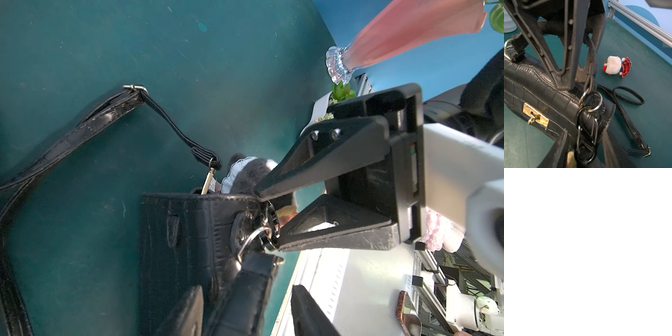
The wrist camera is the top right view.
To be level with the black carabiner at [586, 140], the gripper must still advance 0.01 m.
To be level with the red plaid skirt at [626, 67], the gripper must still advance 0.25 m.
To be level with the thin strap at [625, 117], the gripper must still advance 0.13 m.
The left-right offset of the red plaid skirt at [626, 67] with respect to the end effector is 0.14 m to the right.
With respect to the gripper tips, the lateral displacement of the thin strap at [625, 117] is 0.11 m to the right.
